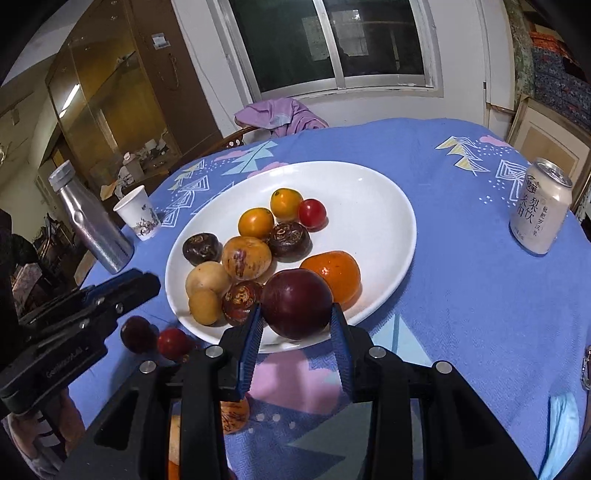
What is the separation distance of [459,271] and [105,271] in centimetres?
53.5

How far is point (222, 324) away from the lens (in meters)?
0.170

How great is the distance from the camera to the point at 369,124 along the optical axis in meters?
0.438

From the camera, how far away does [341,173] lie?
26.9cm

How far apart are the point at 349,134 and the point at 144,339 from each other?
0.482m

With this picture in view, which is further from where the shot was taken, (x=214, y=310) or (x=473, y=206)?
(x=473, y=206)

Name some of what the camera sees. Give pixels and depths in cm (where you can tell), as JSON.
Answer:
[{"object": "red tomato", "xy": [171, 341], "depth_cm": 16.3}, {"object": "paper cup", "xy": [136, 218], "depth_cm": 31.9}, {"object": "dark purple plum", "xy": [295, 295], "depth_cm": 10.7}, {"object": "drink can", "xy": [539, 211]}, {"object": "white oval plate", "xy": [388, 206], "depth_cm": 21.4}, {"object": "steel bottle", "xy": [91, 229]}]

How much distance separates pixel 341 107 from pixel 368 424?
133.8 centimetres

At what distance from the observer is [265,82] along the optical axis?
1.148 meters

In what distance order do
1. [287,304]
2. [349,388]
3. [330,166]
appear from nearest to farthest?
[349,388], [287,304], [330,166]

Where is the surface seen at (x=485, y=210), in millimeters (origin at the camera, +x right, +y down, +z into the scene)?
(230, -51, 203)

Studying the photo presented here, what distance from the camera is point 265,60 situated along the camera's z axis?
102.8 centimetres

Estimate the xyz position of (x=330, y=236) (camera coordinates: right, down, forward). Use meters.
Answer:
(0.034, -0.015, 0.229)

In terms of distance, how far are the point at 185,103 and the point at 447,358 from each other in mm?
1431

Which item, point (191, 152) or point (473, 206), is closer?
point (473, 206)

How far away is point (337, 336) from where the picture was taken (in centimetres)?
9.7

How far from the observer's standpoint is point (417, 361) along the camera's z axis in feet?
0.431

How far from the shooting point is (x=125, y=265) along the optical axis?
0.317 metres
